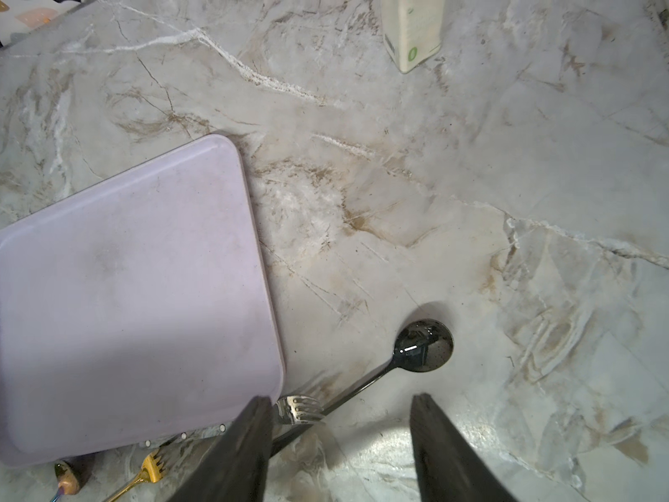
Give me the range from the camera to the gold fork at (151, 469).
A. 28.7cm B. 49.0cm
Answer: A
what sideways move puts the gripper in line with the gold fork at (151, 469)?
A. right 19.7cm B. left 19.7cm
Answer: B
How far is the gold fork at (151, 469) displaced vertically from the end effector's aim, in the end effector frame?
A. down 22.8cm B. up 22.8cm
Answer: A
